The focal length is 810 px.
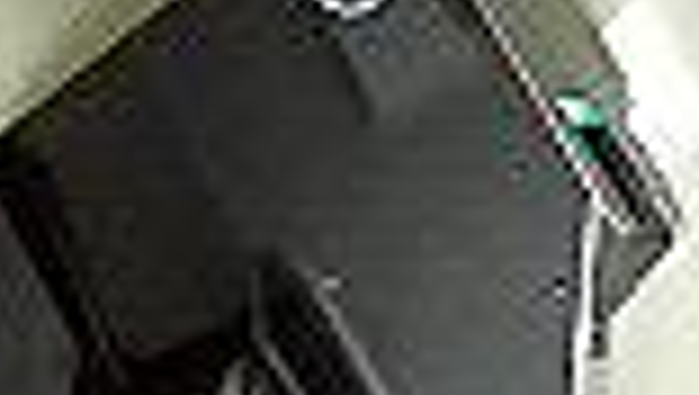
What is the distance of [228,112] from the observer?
1.821 ft

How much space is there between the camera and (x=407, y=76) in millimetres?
504

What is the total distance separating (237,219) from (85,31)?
433 millimetres

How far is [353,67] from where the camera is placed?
515mm

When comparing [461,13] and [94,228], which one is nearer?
[461,13]

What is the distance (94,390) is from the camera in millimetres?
659

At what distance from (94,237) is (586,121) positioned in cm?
40.3

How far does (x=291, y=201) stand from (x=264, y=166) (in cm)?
3.1

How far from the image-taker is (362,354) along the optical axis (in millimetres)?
554

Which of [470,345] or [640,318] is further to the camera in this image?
[640,318]

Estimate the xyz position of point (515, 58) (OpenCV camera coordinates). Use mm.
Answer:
(93, -80, 481)

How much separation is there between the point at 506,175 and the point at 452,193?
0.112ft

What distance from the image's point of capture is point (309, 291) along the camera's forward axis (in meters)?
0.559

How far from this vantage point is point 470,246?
516 millimetres

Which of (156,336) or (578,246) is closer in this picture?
(578,246)

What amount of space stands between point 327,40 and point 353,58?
0.021m

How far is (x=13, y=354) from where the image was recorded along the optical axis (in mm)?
685

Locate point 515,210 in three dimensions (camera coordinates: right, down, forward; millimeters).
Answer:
(97, 8, 502)

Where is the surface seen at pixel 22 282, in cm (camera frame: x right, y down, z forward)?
(-27.9, 7.3, 66.4)

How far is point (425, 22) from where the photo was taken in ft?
1.615
